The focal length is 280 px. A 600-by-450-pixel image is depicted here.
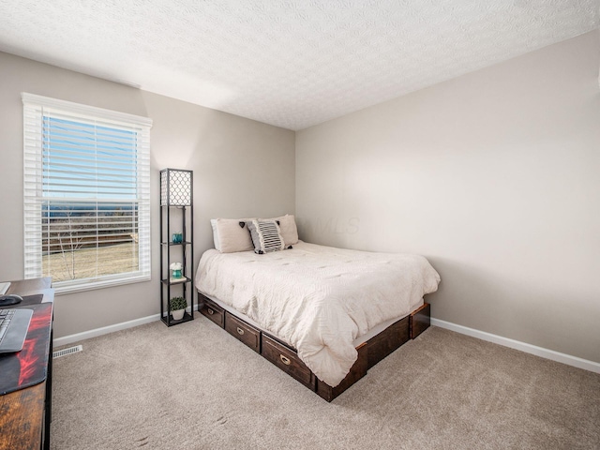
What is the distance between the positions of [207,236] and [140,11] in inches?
89.6

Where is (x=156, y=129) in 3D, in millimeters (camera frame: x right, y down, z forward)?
(-1581, -1046, 3062)

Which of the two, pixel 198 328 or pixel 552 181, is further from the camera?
pixel 198 328

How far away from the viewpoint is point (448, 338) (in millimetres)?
2688

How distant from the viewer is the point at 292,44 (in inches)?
87.1

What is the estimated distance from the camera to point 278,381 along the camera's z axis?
2.04m

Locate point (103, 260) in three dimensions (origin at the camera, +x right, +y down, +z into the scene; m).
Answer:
(-1.98, 0.35, 2.81)

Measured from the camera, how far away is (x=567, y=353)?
2.24m

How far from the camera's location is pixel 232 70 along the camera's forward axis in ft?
8.49

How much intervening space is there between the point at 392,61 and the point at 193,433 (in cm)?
311

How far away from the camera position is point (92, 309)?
2.71 metres

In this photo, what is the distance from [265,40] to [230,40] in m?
0.27

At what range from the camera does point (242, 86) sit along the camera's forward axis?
115 inches

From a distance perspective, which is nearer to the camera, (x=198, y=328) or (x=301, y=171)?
(x=198, y=328)

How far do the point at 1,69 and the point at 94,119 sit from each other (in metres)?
0.66

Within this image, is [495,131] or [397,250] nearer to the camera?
[495,131]

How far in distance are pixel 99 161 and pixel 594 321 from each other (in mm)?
4486

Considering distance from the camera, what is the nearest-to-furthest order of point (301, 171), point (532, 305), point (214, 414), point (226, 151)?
point (214, 414) < point (532, 305) < point (226, 151) < point (301, 171)

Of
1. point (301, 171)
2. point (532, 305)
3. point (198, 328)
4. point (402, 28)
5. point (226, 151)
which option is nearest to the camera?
point (402, 28)

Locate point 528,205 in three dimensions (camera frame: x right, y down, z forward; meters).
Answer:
(1.95, -0.16, 2.38)

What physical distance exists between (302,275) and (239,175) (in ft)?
6.84

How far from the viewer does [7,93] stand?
229 cm

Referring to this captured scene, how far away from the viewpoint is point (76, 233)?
264 centimetres
